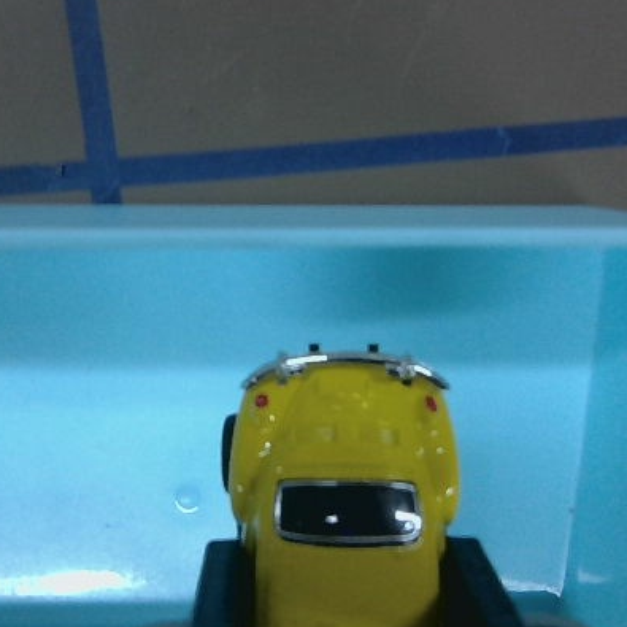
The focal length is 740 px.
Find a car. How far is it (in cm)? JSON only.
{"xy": [338, 443], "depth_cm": 14.0}
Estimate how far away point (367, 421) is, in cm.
14.3
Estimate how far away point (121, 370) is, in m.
0.264
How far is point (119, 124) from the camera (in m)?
0.246
